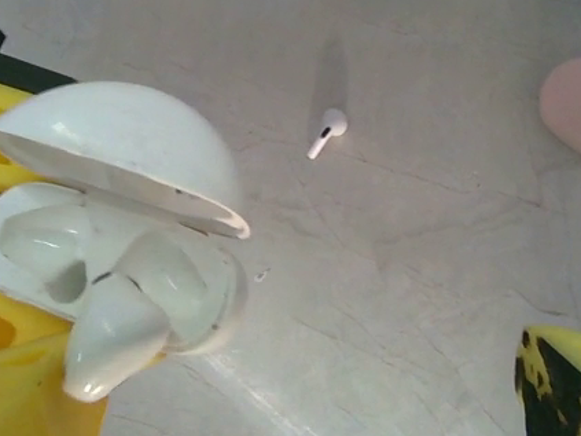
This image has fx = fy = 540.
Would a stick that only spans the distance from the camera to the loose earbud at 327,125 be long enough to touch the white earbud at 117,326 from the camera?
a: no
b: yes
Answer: b
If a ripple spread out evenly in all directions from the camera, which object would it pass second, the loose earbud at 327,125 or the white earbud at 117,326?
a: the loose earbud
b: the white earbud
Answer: a
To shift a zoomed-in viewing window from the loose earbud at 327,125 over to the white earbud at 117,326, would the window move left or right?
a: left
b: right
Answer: a
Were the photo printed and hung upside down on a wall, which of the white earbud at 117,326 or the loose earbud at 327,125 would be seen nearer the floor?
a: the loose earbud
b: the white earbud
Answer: a
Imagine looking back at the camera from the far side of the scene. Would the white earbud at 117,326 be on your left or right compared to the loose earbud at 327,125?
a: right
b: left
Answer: a
